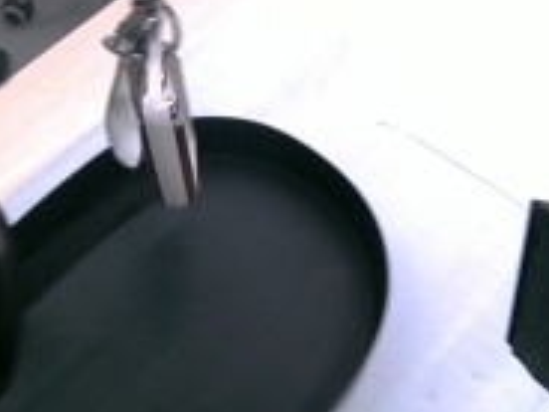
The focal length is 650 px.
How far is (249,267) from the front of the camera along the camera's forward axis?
30.5 cm

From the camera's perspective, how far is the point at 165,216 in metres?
0.317

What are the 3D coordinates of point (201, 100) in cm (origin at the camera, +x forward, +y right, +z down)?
(35.6, -4.1, -5.9)

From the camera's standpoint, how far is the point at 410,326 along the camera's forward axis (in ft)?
0.967

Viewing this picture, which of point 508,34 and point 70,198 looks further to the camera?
point 508,34

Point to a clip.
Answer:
(159, 123)

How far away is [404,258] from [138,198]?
0.129 meters

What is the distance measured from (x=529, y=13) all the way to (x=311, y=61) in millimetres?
126

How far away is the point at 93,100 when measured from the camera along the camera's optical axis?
377 millimetres

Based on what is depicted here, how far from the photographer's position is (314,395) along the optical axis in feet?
0.913

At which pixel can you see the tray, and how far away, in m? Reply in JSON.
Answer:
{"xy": [287, 332], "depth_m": 0.291}

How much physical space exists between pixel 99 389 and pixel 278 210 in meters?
0.118

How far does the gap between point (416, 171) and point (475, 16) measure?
0.372 feet

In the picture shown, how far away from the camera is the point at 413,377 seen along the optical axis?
28.4 cm

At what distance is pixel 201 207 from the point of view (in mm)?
320

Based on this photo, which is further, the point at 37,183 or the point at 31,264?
the point at 37,183

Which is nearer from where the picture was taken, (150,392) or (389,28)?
(150,392)

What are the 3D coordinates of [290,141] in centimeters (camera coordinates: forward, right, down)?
(30.6, 0.6, -3.0)

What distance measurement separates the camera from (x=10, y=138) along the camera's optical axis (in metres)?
0.362
